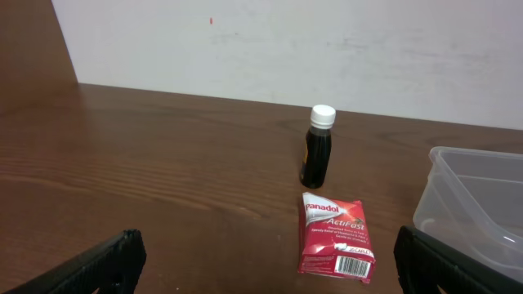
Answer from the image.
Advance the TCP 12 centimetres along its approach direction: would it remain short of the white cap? Yes
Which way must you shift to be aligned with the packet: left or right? right
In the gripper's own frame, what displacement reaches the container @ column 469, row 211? 17.5 centimetres to the right; 7.5 centimetres down; 10.6 centimetres forward
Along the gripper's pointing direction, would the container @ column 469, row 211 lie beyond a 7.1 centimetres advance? Yes
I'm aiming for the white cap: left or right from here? right
